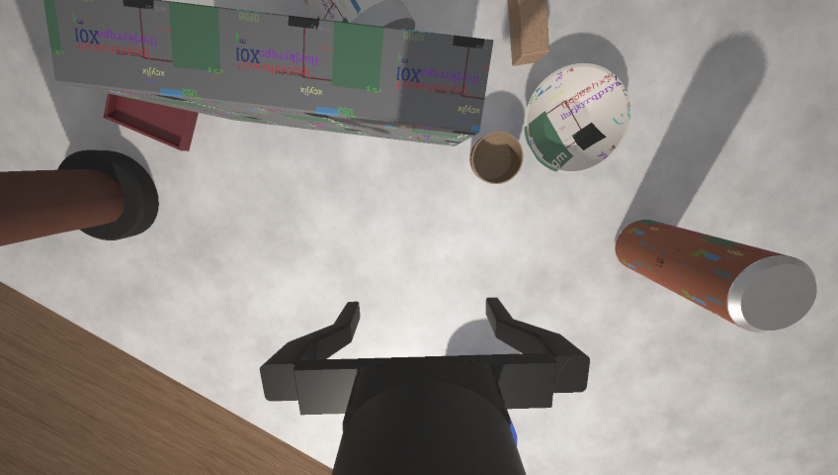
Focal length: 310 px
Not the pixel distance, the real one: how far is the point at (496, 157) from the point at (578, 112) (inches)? approx. 3.3 inches
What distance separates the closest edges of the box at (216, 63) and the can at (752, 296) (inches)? approx. 7.5 inches
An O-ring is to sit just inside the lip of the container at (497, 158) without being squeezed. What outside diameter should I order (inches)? approx. 1.7 inches
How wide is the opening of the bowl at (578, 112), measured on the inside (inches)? approx. 3.4 inches
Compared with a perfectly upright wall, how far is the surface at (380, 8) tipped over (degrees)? approx. 67°
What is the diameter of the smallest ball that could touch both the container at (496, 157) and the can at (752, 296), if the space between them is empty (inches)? approx. 5.1 inches
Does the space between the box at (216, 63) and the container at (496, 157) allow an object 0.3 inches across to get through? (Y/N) Y
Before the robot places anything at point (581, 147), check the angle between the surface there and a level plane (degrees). approx. 39°
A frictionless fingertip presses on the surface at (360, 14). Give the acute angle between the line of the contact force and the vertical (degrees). approx. 3°
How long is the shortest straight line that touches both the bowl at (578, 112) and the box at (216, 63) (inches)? approx. 2.2 inches
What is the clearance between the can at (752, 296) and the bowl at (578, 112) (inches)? approx. 2.9 inches
